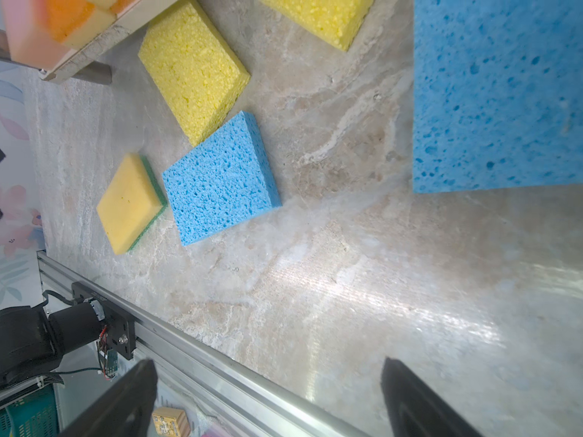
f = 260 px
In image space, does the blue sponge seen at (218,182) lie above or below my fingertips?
The blue sponge seen at (218,182) appears above the fingertips in the picture.
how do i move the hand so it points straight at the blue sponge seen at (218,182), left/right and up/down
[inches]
I'd say 2 inches left and 1 inch up.
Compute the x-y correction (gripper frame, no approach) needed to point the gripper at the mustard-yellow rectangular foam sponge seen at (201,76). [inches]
I'd say 3 inches left and 4 inches up.
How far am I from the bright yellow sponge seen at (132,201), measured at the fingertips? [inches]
The bright yellow sponge seen at (132,201) is 11 inches away.
